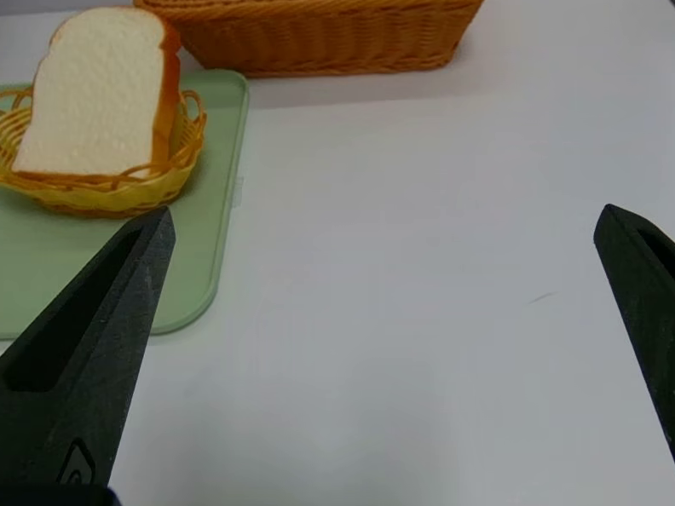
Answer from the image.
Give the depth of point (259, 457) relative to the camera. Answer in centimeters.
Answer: approx. 28.3 centimeters
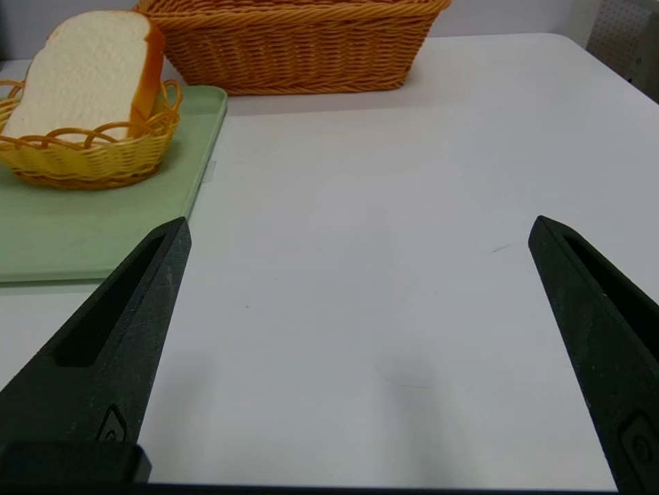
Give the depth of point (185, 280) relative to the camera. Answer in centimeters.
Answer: approx. 26.1 centimeters
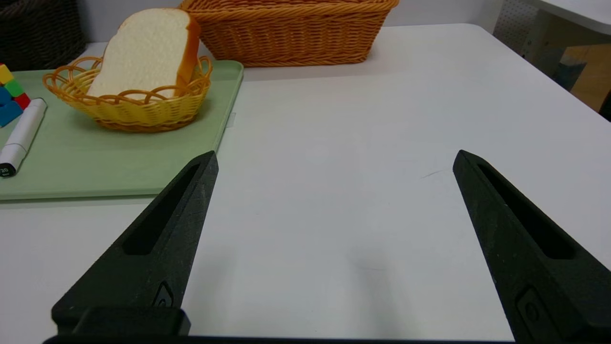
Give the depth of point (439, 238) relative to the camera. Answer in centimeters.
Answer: approx. 21.9 centimeters
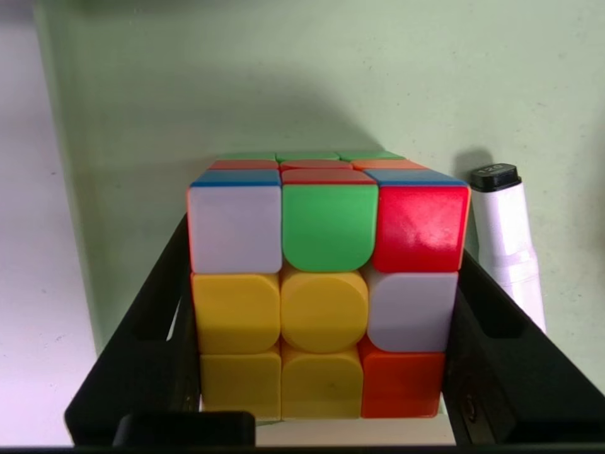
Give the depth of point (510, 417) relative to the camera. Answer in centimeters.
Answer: approx. 7.0 centimeters
